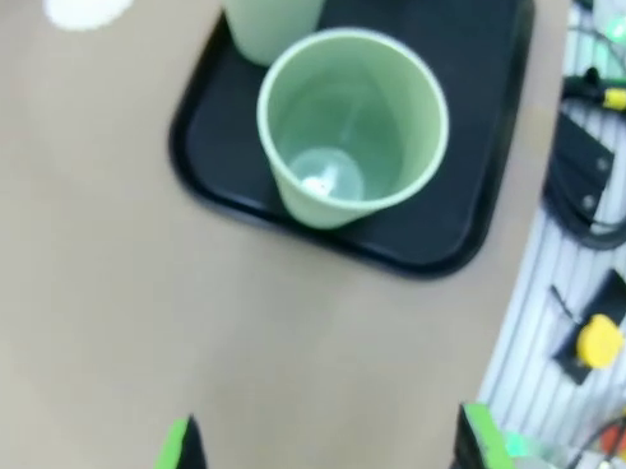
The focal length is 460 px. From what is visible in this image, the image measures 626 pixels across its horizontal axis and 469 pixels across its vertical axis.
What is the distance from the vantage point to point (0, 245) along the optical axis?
33.6 centimetres

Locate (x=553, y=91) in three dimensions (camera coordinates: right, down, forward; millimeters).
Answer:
(229, -140, 390)

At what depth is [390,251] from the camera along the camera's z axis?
1.173 feet

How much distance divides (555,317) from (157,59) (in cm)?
51.9

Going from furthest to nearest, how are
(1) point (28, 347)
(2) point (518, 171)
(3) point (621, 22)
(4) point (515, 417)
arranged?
1. (3) point (621, 22)
2. (4) point (515, 417)
3. (2) point (518, 171)
4. (1) point (28, 347)

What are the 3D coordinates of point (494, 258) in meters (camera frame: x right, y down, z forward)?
(0.151, 0.018, 0.368)

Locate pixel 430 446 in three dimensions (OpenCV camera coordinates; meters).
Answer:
(0.098, 0.173, 0.349)

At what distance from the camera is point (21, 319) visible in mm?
331

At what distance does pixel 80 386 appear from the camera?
33.1 centimetres

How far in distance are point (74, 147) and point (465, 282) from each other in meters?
0.342

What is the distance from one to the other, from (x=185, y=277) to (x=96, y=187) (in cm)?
10.5

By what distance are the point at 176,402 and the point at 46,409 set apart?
11.8 centimetres

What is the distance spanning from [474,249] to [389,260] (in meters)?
0.069

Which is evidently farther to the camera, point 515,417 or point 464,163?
point 515,417

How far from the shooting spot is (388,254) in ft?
1.172

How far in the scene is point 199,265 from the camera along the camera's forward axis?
349mm

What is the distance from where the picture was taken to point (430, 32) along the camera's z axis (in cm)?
38.2

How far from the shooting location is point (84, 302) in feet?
1.110

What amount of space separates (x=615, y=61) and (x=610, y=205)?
0.767 feet

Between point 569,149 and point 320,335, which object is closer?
point 320,335

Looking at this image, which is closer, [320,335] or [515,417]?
[320,335]

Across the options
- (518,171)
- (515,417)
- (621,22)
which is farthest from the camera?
(621,22)

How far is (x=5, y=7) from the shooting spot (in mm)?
358
